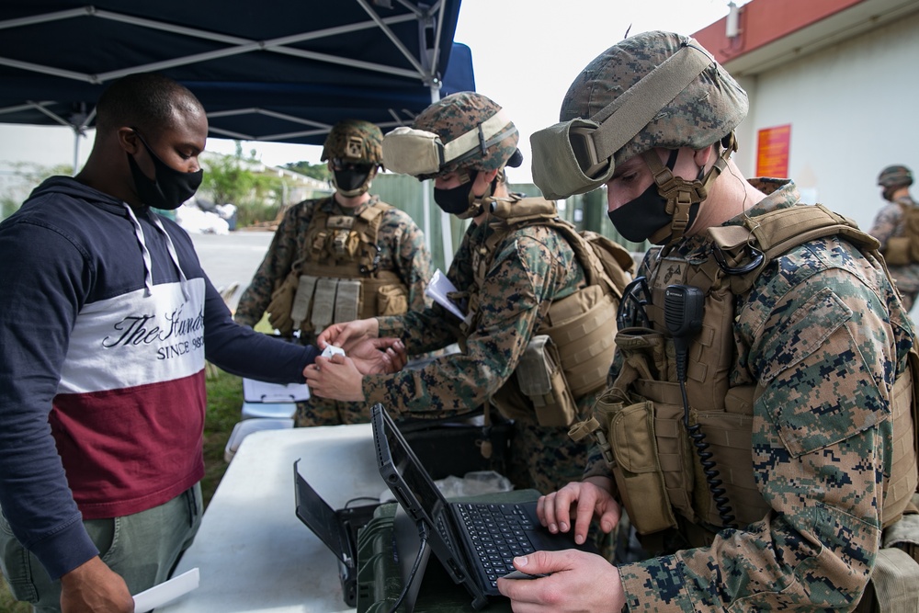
How much does the utility pouch at 671,443 measure along its longest side (cm)? Just the number. 20.9
